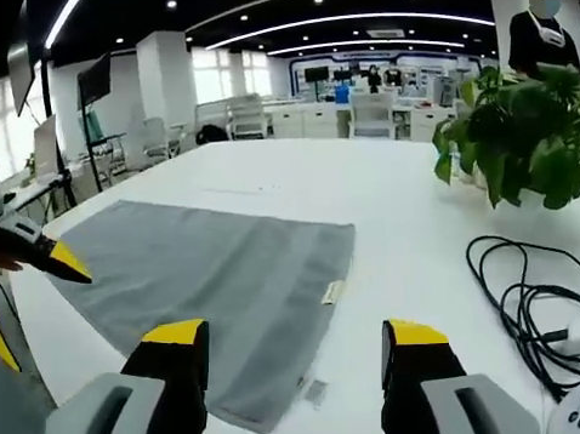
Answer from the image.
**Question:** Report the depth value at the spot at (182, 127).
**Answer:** 364.1 centimeters

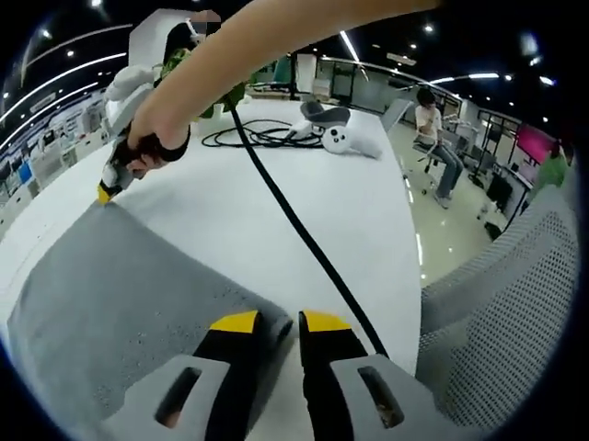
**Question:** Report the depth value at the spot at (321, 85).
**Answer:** 498.1 centimeters

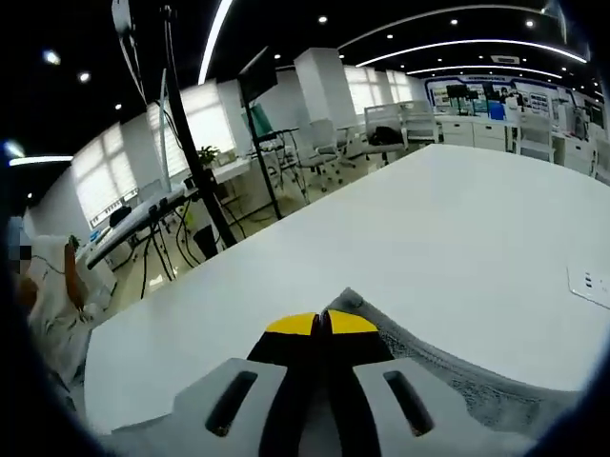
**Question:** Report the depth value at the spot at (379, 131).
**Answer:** 205.4 centimeters

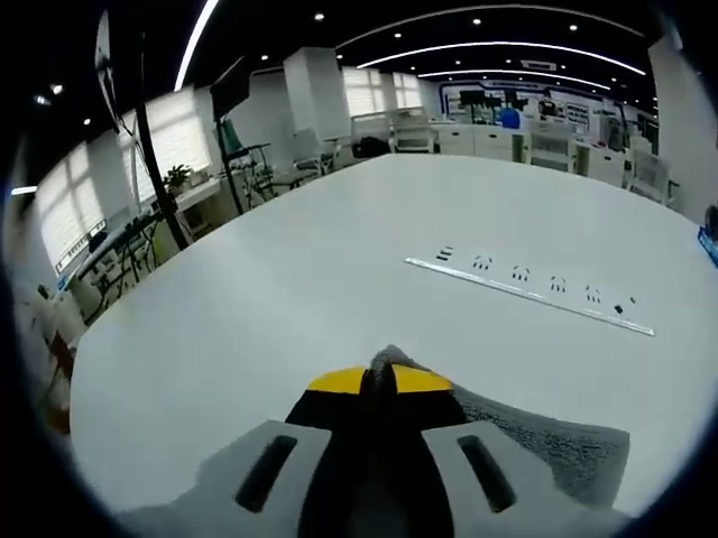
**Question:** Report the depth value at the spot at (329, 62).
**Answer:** 315.6 centimeters

